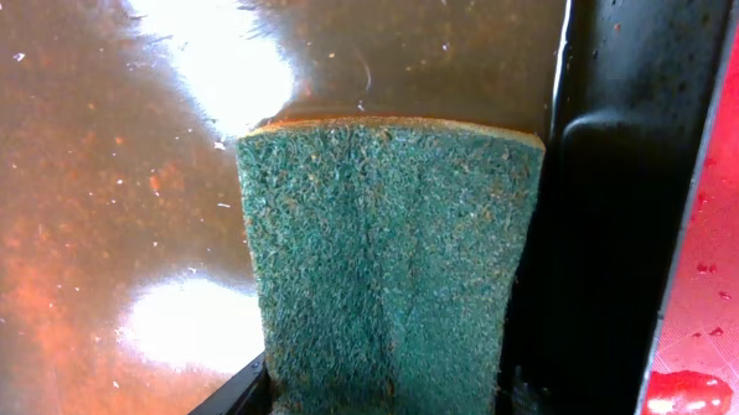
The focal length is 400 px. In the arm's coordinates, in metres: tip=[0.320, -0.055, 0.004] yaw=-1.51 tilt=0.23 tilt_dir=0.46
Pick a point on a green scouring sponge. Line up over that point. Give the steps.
Green scouring sponge: at (388, 273)
Spot straight below the gripper: (392, 366)
Error right in the image ≈ 0.001 m
Error up in the image ≈ 0.027 m
Image right, in the arm's axes = (cos(yaw), sin(yaw)) = (cos(-1.51), sin(-1.51)) = (0.061, -0.998)
Image up, in the arm's axes = (-sin(yaw), cos(yaw)) = (0.998, 0.061)
Move = error right · image right + error up · image up = 0.001 · (0.061, -0.998) + 0.027 · (0.998, 0.061) = (0.027, 0.001) m
Goal = tip + move = (0.320, -0.055) + (0.027, 0.001) = (0.347, -0.054) m
Length of the move = √(0.027² + 0.001²) = 0.027 m
Already lined up (within 0.02 m)? 0.027 ≥ 0.02, so no
